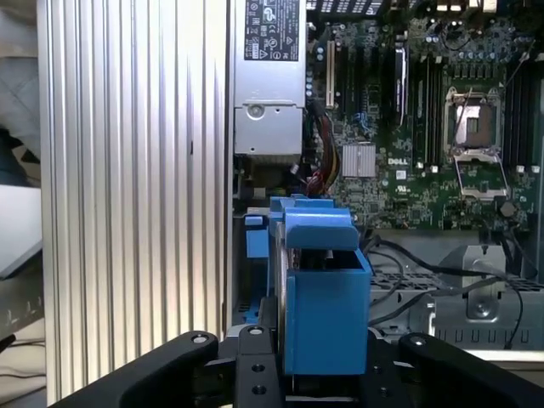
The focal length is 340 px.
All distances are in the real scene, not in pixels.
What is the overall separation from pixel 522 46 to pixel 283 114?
0.371 m

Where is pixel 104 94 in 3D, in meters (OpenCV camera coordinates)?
(-0.232, -0.158, 0.464)

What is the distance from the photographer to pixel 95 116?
46.5 cm

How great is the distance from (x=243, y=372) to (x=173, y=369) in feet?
0.064

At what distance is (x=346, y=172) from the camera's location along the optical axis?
45.1 centimetres

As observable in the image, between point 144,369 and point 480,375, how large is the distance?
87 millimetres

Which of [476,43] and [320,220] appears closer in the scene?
[320,220]

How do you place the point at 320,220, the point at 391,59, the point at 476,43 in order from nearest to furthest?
the point at 320,220 < the point at 391,59 < the point at 476,43

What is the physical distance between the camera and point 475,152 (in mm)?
446

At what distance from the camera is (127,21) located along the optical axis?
0.463 m

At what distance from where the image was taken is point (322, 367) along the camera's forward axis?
0.302 ft

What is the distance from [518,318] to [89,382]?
562 mm

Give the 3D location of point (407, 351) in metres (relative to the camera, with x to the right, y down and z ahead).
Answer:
(0.042, 0.044, 0.103)

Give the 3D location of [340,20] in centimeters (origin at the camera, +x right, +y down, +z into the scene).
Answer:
(9.1, -24.9, 44.3)

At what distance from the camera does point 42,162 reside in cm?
46.8

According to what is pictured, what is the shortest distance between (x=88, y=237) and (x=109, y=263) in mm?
46

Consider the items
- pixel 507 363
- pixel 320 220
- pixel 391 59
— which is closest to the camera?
pixel 320 220

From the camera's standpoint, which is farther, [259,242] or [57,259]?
[57,259]

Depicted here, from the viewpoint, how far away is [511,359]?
31.6cm

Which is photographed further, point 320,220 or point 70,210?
point 70,210

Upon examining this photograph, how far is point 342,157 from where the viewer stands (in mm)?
452

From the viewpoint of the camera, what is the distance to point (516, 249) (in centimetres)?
45.6

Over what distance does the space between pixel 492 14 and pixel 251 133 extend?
1.230ft
